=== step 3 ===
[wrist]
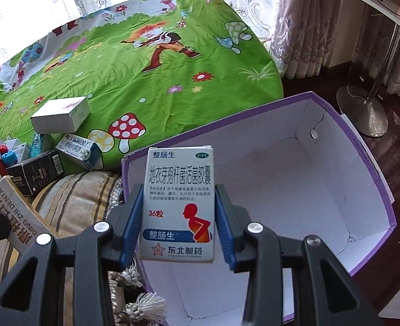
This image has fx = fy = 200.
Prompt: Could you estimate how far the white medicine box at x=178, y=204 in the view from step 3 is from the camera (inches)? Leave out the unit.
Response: 4.3

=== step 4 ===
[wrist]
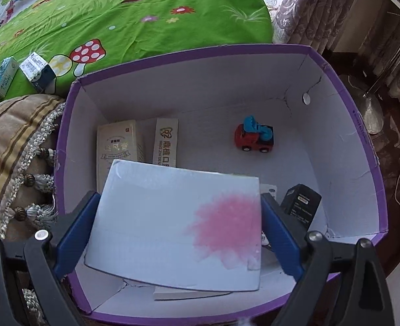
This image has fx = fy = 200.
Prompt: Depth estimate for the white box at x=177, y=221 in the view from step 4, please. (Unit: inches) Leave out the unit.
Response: 3.9

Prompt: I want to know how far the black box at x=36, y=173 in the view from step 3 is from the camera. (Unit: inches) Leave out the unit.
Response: 7.6

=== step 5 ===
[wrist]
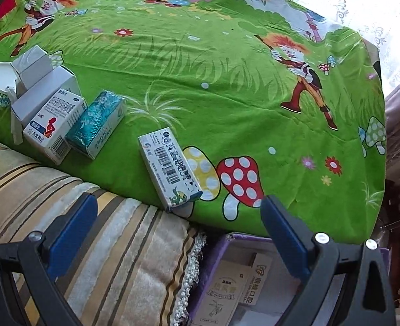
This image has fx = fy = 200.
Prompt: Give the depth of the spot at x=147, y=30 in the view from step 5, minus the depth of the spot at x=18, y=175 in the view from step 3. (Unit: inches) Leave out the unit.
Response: 5.1

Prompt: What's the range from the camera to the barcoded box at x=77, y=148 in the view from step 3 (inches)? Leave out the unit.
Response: 9.5

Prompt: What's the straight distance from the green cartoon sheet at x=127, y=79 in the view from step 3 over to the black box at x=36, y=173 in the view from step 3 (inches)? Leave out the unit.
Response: 9.5

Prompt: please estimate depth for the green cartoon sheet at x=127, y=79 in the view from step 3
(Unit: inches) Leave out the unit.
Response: 13.4

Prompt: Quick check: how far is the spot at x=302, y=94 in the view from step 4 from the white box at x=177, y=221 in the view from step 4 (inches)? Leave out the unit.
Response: 10.4

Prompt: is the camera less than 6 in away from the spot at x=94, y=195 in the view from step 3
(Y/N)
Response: N.

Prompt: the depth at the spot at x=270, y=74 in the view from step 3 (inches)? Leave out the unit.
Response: 11.9

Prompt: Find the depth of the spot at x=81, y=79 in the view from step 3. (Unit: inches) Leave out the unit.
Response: 14.5

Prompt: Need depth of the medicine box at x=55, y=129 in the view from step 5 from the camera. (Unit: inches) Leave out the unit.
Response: 6.0

